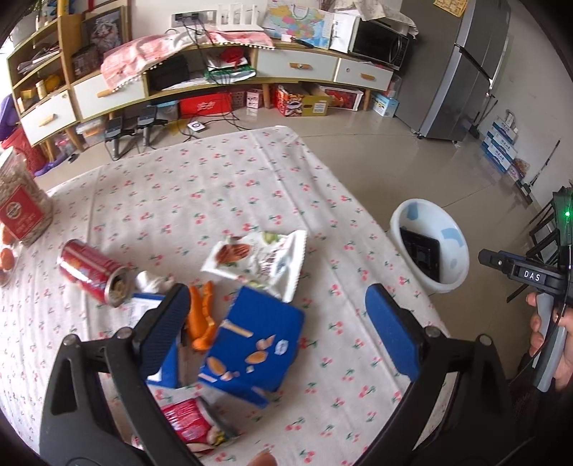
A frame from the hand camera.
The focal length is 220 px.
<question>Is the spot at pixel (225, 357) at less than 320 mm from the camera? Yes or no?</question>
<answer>yes</answer>
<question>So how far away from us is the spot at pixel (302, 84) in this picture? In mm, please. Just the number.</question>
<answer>1231</answer>
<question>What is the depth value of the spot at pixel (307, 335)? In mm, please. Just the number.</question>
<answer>199</answer>
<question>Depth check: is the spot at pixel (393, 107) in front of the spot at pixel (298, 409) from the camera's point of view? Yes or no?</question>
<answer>no</answer>
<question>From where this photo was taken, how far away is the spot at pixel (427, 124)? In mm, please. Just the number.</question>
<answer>1160</answer>
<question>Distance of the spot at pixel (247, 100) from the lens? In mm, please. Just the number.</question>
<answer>1096</answer>
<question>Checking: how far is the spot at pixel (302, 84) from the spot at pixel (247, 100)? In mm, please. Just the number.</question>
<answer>418</answer>
